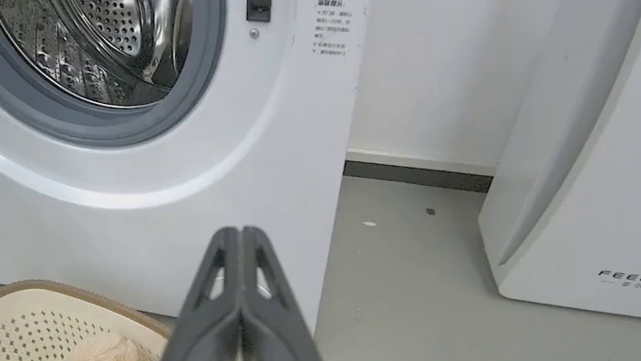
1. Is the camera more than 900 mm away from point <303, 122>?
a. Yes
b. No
b. No
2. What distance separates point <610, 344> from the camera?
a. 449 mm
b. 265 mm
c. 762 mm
c. 762 mm
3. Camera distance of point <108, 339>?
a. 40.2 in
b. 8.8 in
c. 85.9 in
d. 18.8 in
d. 18.8 in
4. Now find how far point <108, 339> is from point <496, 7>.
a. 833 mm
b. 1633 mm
a. 833 mm
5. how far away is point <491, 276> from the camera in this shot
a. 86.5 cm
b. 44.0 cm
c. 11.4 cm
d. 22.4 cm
a. 86.5 cm
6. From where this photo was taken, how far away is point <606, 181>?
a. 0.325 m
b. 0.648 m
b. 0.648 m
